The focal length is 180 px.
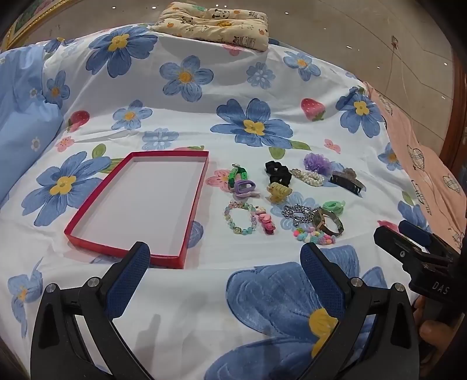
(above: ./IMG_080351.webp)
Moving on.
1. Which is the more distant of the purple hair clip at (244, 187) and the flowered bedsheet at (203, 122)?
the flowered bedsheet
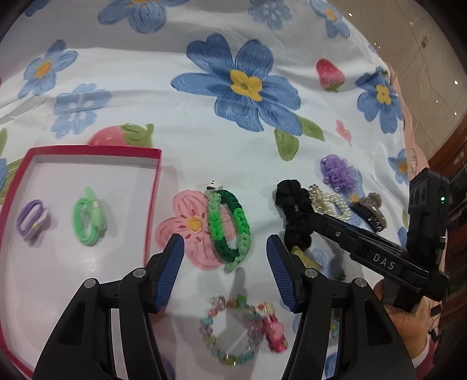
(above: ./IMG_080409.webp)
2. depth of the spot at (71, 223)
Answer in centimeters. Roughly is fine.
13 centimetres
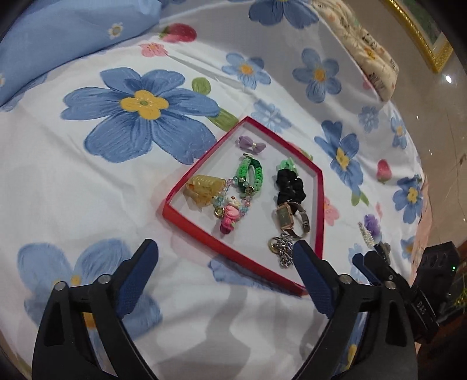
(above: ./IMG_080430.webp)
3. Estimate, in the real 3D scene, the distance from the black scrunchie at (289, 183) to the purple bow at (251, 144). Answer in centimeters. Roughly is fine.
10 centimetres
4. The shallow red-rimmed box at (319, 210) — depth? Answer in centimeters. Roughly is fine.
29 centimetres
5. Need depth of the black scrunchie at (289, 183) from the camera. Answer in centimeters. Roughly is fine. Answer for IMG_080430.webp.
31 centimetres
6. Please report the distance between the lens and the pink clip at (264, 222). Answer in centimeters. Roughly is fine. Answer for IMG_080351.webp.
28 centimetres
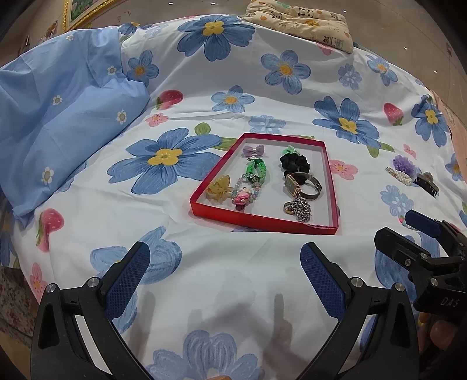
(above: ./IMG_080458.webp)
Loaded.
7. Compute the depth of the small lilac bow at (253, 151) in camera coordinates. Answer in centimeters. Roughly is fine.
40 centimetres
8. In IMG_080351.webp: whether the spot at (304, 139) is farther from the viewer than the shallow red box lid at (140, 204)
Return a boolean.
true
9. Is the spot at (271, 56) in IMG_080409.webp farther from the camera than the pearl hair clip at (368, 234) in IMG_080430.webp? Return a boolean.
false
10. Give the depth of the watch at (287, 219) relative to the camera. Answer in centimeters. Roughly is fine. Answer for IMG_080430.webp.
24 centimetres
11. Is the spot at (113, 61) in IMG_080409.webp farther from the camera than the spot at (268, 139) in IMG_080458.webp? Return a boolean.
false
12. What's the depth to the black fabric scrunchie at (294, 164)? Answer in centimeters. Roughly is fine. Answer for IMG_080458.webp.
34 centimetres
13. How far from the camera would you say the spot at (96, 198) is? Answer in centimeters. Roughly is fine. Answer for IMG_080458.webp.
29 centimetres
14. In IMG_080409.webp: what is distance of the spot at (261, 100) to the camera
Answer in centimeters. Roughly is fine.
32 centimetres
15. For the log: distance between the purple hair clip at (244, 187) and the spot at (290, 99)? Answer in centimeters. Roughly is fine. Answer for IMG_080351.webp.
49 centimetres
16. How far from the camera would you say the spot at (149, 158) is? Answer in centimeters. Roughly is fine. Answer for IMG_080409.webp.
18 centimetres
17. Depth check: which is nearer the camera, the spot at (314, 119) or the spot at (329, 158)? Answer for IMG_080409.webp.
the spot at (329, 158)
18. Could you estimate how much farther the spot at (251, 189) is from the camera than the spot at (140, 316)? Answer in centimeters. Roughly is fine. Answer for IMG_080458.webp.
20 centimetres
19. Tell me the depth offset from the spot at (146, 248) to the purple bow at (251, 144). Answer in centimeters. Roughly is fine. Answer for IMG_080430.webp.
22 centimetres
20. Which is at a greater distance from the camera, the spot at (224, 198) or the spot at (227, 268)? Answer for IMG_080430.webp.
the spot at (224, 198)
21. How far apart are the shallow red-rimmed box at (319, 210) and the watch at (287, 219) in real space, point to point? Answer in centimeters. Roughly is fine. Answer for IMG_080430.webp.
10 centimetres
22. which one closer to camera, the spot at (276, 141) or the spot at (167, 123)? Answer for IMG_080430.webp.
the spot at (167, 123)
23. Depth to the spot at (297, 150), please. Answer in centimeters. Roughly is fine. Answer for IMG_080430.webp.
40 centimetres
